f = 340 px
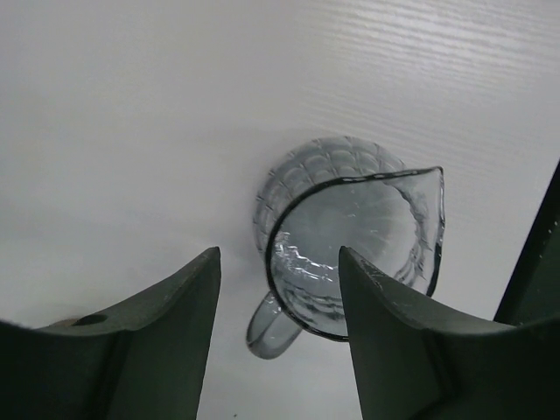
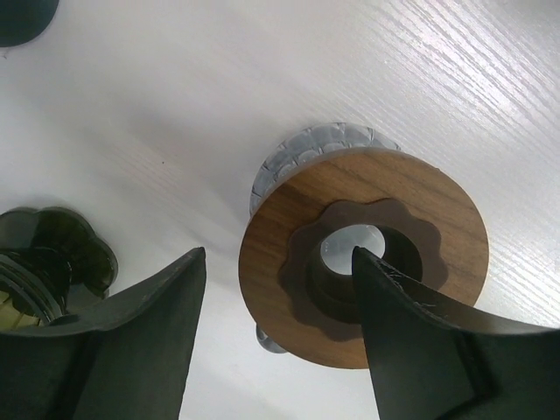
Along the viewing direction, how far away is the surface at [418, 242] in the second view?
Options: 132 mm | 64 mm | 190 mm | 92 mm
132 mm
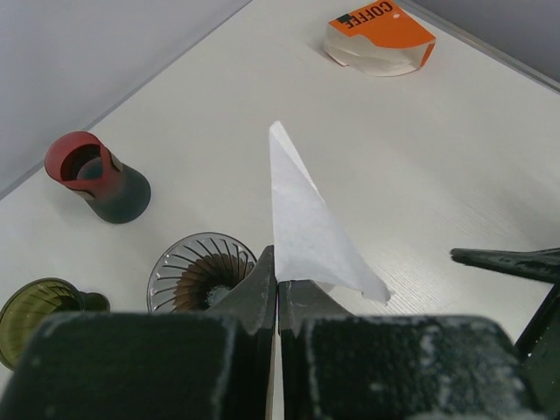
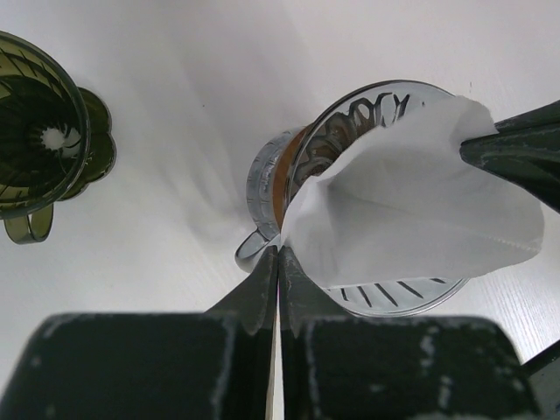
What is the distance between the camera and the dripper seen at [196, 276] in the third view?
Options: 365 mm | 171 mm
365 mm
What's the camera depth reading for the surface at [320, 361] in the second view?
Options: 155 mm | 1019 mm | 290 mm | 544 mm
155 mm
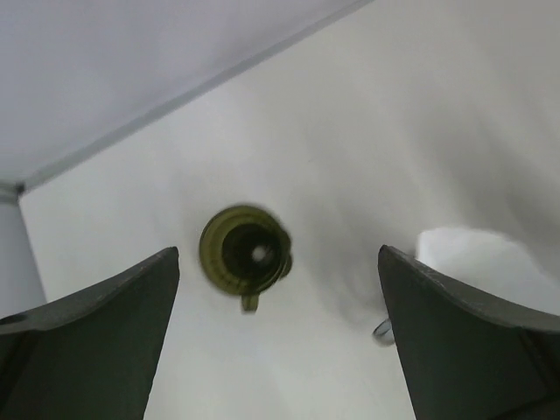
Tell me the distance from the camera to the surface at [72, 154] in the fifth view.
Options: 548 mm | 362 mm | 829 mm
548 mm
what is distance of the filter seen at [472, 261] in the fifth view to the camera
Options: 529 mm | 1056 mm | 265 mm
265 mm
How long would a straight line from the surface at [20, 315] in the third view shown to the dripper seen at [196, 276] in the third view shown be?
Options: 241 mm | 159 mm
241 mm
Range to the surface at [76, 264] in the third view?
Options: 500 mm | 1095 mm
500 mm
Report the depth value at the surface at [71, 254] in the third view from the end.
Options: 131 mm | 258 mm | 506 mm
506 mm
